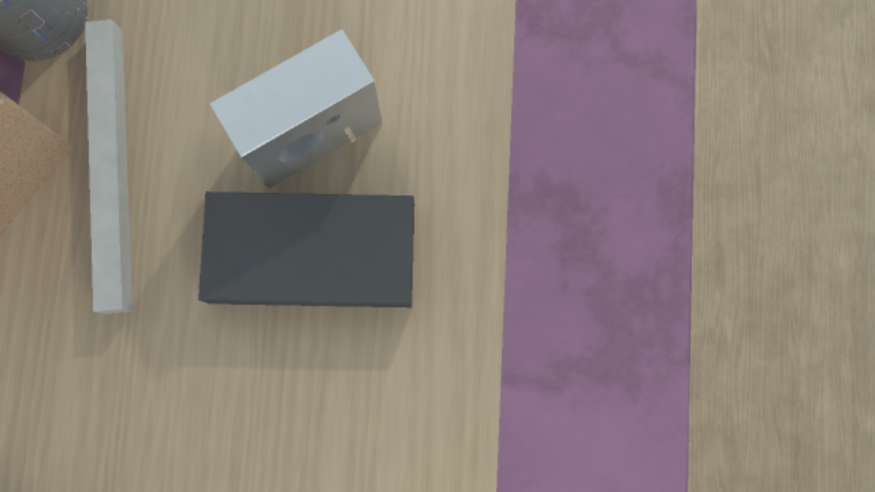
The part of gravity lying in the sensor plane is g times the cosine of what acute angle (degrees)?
about 80 degrees

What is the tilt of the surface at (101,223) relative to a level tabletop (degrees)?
about 0 degrees

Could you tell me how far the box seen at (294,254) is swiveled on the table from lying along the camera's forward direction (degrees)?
about 90 degrees

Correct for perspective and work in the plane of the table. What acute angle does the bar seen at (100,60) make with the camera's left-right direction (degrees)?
about 84 degrees

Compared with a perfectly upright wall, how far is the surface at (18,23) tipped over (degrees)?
about 0 degrees

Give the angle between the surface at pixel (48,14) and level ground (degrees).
about 90 degrees

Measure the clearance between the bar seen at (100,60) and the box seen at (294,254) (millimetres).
about 55 mm

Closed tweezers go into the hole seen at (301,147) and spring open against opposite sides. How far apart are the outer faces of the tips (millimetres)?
about 36 mm

